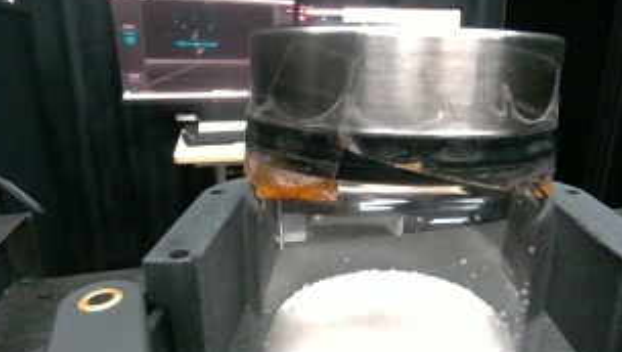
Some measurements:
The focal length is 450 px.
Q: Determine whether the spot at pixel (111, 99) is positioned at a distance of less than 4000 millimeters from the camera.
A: Yep
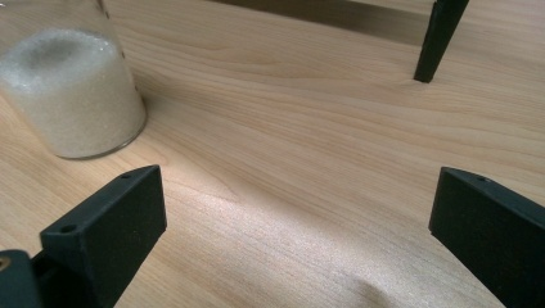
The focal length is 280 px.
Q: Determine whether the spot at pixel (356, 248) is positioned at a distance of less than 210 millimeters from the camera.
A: Yep
